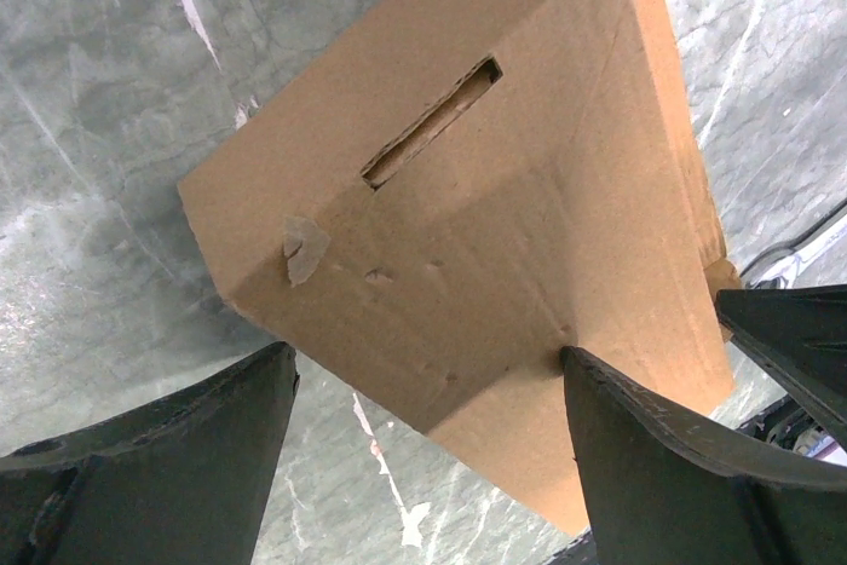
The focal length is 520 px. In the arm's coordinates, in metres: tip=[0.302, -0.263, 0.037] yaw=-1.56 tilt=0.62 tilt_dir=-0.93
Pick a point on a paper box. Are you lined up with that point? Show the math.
Paper box: at (471, 242)
Going straight down, the gripper lands at: (427, 354)
Error right in the picture ≈ -0.002 m
Error up in the picture ≈ 0.045 m
Picture right, in the arm's axes = (cos(yaw), sin(yaw)) = (cos(-1.56), sin(-1.56)) = (0.011, -1.000)
Picture up, in the arm's axes = (-sin(yaw), cos(yaw)) = (1.000, 0.011)
Move = error right · picture right + error up · picture up = -0.002 · (0.011, -1.000) + 0.045 · (1.000, 0.011) = (0.045, 0.002) m
Target = tip + move = (0.302, -0.263) + (0.045, 0.002) = (0.347, -0.261) m
Length of the move = √(0.045² + 0.002²) = 0.045 m
Lined up (within 0.02 m)? 0.045 ≥ 0.02, so no
